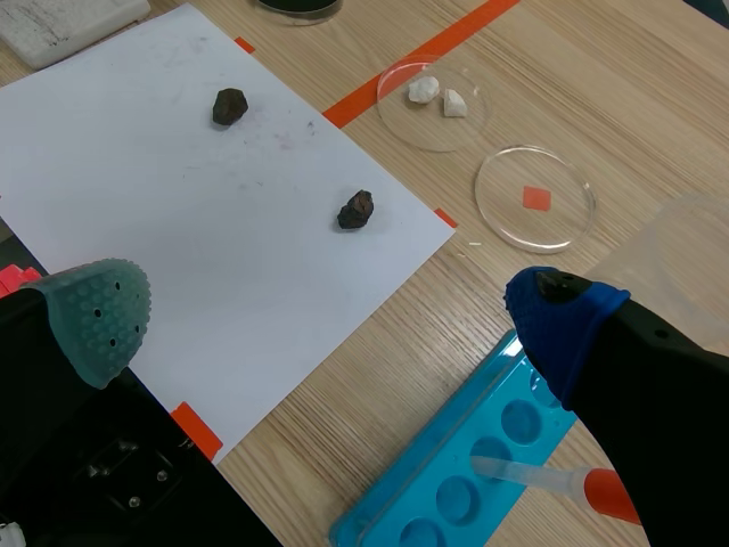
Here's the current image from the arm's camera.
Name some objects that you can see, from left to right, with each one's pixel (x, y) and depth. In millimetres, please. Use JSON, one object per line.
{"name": "dark brown rock", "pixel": [230, 104], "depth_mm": 325}
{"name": "white paper sheet", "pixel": [263, 236], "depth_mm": 307}
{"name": "dark brown rock", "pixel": [358, 211], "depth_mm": 304}
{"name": "white rock", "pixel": [425, 89], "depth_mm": 358}
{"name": "clear petri dish", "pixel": [426, 128], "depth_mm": 361}
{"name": "white rock", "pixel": [455, 106], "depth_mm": 361}
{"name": "clear petri dish", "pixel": [532, 197], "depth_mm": 350}
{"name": "translucent plastic container", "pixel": [677, 267], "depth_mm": 344}

